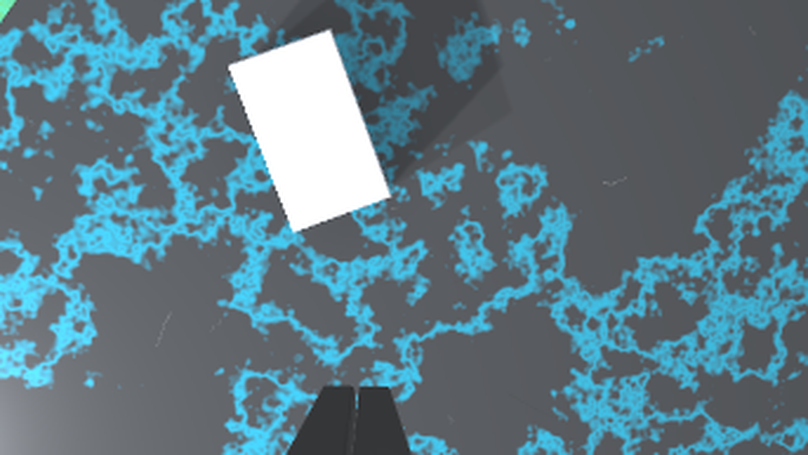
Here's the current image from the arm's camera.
Q: Which of the box at (309,130) and point (792,27) is closer to the fingertips?
A) point (792,27)
B) the box at (309,130)
A: B)
Q: Tell me whether the jaws would still fall short of point (418,38) once pushed 0.1 metres along their axis.
A) No
B) Yes
A: B)
Q: What lateral offset do the fingertips have to make up to be aligned with point (418,38)?
A: right: 0.004 metres
